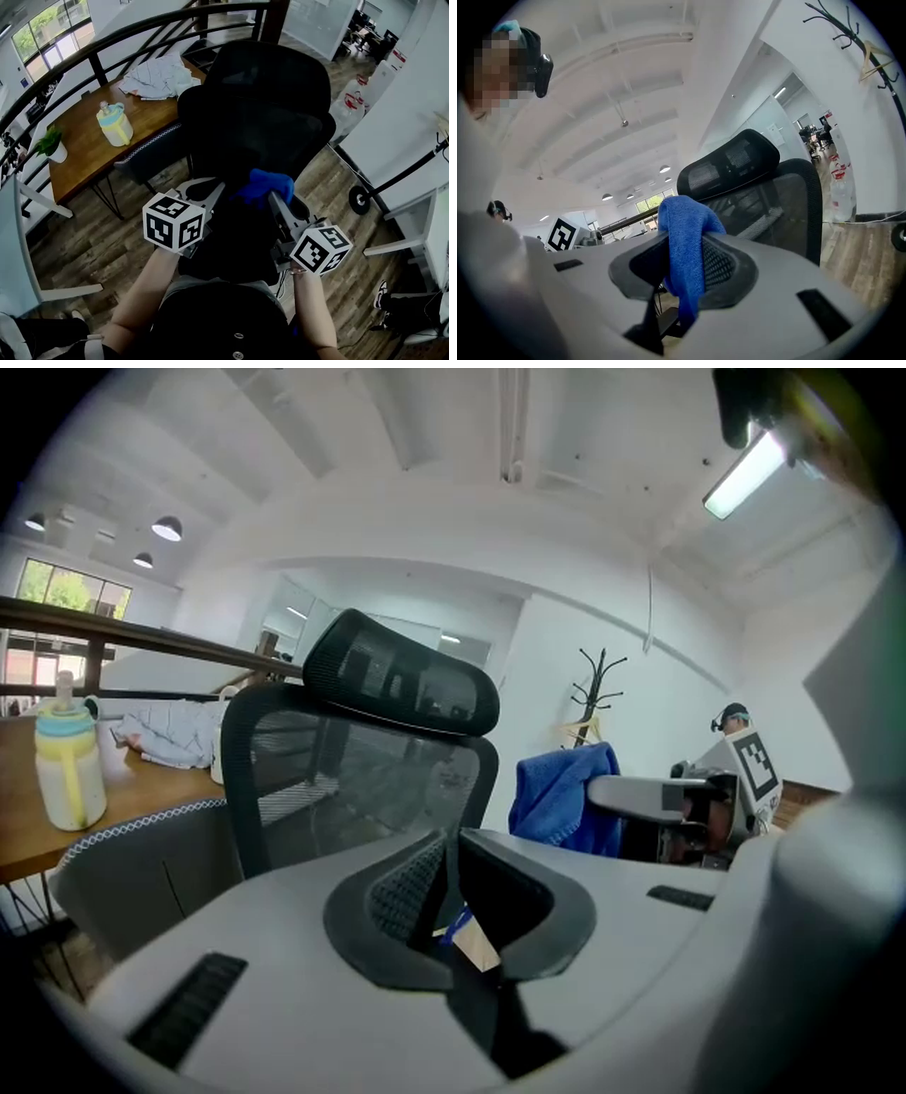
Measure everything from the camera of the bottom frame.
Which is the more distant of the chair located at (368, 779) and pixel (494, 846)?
the chair located at (368, 779)
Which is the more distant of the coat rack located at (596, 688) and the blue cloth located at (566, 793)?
the coat rack
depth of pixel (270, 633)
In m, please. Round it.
1.86 metres
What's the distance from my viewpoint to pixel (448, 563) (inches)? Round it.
59 inches
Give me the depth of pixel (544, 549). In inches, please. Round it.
55 inches
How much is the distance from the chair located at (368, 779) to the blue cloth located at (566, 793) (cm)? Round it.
30 centimetres
